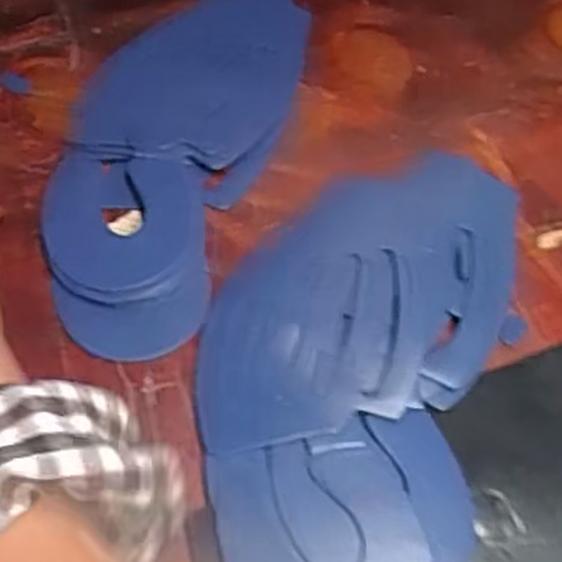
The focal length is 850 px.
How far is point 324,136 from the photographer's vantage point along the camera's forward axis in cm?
48.5

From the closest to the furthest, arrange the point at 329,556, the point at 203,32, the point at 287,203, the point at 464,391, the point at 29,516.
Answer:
the point at 29,516, the point at 329,556, the point at 464,391, the point at 287,203, the point at 203,32

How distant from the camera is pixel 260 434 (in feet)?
1.27

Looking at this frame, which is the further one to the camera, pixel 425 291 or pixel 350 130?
pixel 350 130

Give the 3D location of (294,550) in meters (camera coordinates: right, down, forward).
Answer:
(0.004, 0.107, 0.363)

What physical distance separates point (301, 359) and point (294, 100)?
168 millimetres

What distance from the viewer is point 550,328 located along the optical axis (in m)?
0.43

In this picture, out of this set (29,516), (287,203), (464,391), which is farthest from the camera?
(287,203)

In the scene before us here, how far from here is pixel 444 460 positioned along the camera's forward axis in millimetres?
390

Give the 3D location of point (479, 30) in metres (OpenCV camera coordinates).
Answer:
(0.122, -0.155, 0.528)

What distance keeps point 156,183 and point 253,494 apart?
0.17m

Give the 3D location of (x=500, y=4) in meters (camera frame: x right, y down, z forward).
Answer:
(0.138, -0.175, 0.539)

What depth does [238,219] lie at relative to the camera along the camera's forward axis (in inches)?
17.77

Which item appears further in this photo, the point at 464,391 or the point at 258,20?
the point at 258,20

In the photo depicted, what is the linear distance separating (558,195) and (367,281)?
122 mm

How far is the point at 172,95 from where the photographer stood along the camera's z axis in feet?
1.57

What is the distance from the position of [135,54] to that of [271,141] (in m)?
0.11

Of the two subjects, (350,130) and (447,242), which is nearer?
(447,242)

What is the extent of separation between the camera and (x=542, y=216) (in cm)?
46.4

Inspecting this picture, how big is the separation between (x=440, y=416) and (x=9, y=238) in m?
0.23

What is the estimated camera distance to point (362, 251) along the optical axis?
432 millimetres

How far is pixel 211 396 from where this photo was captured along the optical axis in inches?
15.61

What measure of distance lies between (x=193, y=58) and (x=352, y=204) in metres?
0.14
